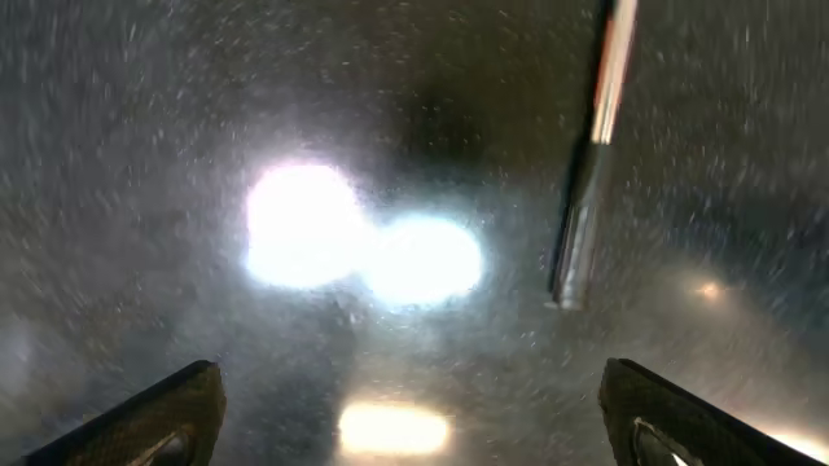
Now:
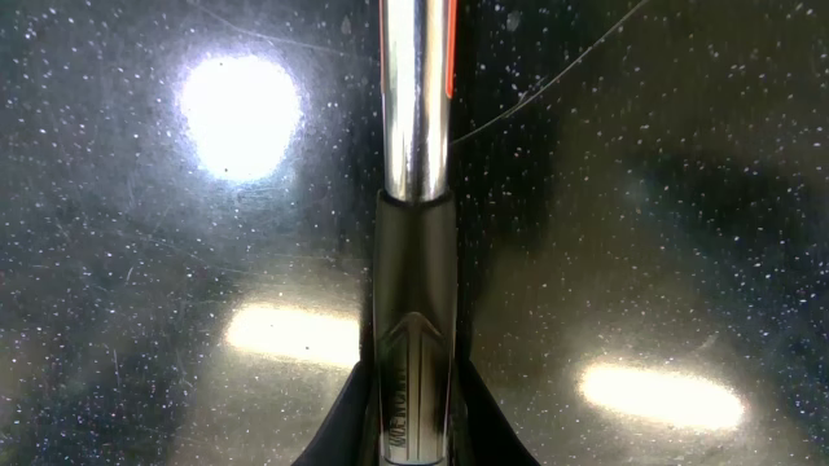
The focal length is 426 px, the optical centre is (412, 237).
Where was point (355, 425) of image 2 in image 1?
on the gripper
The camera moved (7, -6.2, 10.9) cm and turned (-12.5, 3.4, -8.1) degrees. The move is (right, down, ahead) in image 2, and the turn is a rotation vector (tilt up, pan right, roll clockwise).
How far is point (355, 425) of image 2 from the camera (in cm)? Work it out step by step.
Match in image 1: it moves with the camera, so can't triangulate
Depth ≈ 7.0 cm
